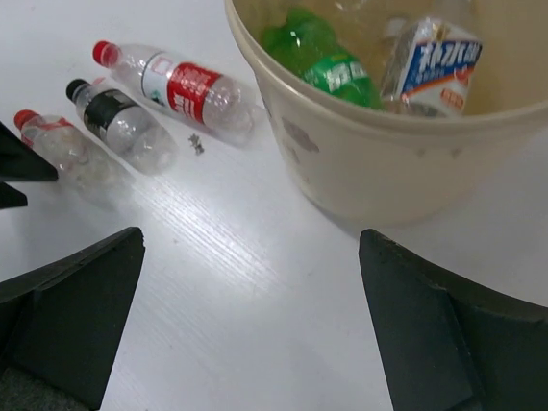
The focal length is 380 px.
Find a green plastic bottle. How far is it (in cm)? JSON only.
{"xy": [304, 44], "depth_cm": 29.1}
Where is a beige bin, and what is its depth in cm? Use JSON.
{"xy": [378, 167], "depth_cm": 22.7}
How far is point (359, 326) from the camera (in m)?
0.367
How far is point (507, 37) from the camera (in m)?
0.280
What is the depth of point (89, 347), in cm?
10.5
